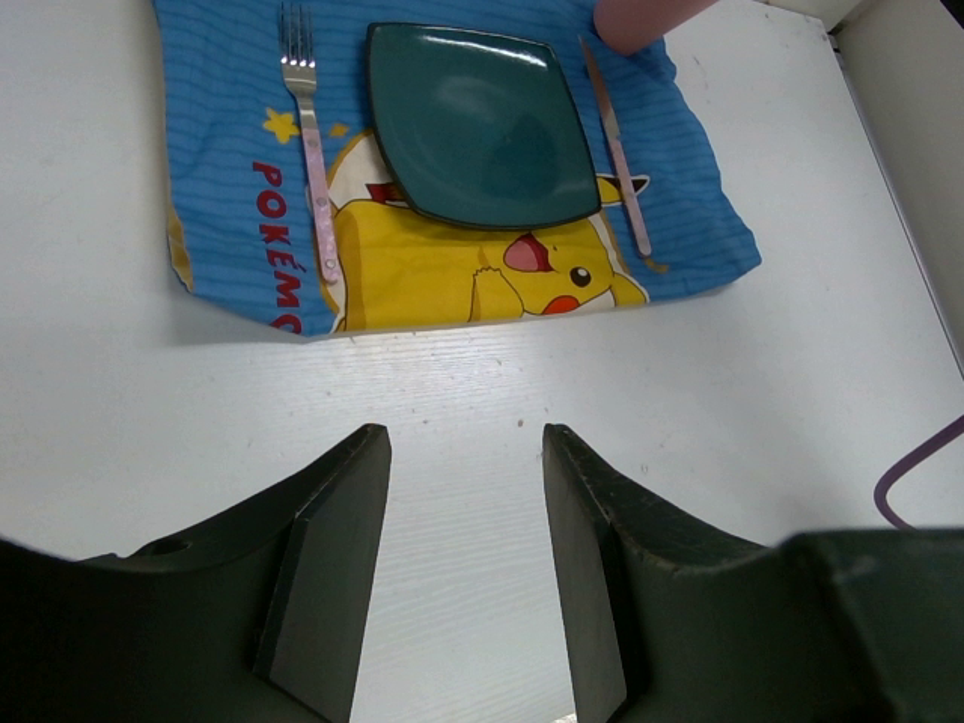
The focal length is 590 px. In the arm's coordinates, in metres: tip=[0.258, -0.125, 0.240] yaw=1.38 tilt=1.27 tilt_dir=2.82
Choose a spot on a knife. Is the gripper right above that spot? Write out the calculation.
Knife: pixel (619, 158)
Going straight down, the gripper lands at: (330, 524)
Error right in the picture ≈ 0.226 m
Error up in the picture ≈ 0.325 m
Picture right, in the arm's axes = (cos(yaw), sin(yaw)) = (cos(1.38), sin(1.38)) = (0.190, 0.982)
Picture up, in the arm's axes = (-sin(yaw), cos(yaw)) = (-0.982, 0.190)
Move = error right × picture right + error up × picture up = 0.226 × (0.190, 0.982) + 0.325 × (-0.982, 0.190) = (-0.276, 0.284) m
Target = tip + move = (0.258, -0.125) + (-0.276, 0.284) = (-0.018, 0.159) m
Length of the move = √((-0.276)² + 0.284²) = 0.396 m
Lined up (within 0.02 m)? 0.396 ≥ 0.02, so no
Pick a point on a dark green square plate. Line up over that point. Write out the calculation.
Dark green square plate: pixel (482, 128)
Going straight down, the gripper lands at: (330, 524)
Error right in the picture ≈ 0.087 m
Error up in the picture ≈ 0.302 m
Picture right, in the arm's axes = (cos(yaw), sin(yaw)) = (cos(1.38), sin(1.38)) = (0.190, 0.982)
Picture up, in the arm's axes = (-sin(yaw), cos(yaw)) = (-0.982, 0.190)
Move = error right × picture right + error up × picture up = 0.087 × (0.190, 0.982) + 0.302 × (-0.982, 0.190) = (-0.280, 0.143) m
Target = tip + move = (0.258, -0.125) + (-0.280, 0.143) = (-0.022, 0.018) m
Length of the move = √((-0.280)² + 0.143²) = 0.314 m
Lined up already (within 0.02 m)? 0.314 ≥ 0.02, so no
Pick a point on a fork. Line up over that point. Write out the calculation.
Fork: pixel (312, 151)
Going straight down, the gripper lands at: (330, 524)
Error right in the picture ≈ -0.037 m
Error up in the picture ≈ 0.249 m
Picture right, in the arm's axes = (cos(yaw), sin(yaw)) = (cos(1.38), sin(1.38)) = (0.190, 0.982)
Picture up, in the arm's axes = (-sin(yaw), cos(yaw)) = (-0.982, 0.190)
Move = error right × picture right + error up × picture up = -0.037 × (0.190, 0.982) + 0.249 × (-0.982, 0.190) = (-0.252, 0.011) m
Target = tip + move = (0.258, -0.125) + (-0.252, 0.011) = (0.006, -0.114) m
Length of the move = √((-0.252)² + 0.011²) = 0.252 m
Lined up already (within 0.02 m)? 0.252 ≥ 0.02, so no
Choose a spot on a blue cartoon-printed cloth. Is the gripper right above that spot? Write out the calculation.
Blue cartoon-printed cloth: pixel (226, 89)
Going straight down, the gripper lands at: (330, 524)
Error right in the picture ≈ -0.096 m
Error up in the picture ≈ 0.274 m
Picture right, in the arm's axes = (cos(yaw), sin(yaw)) = (cos(1.38), sin(1.38)) = (0.190, 0.982)
Picture up, in the arm's axes = (-sin(yaw), cos(yaw)) = (-0.982, 0.190)
Move = error right × picture right + error up × picture up = -0.096 × (0.190, 0.982) + 0.274 × (-0.982, 0.190) = (-0.287, -0.042) m
Target = tip + move = (0.258, -0.125) + (-0.287, -0.042) = (-0.029, -0.167) m
Length of the move = √((-0.287)² + (-0.042)²) = 0.290 m
Lined up (within 0.02 m)? 0.290 ≥ 0.02, so no
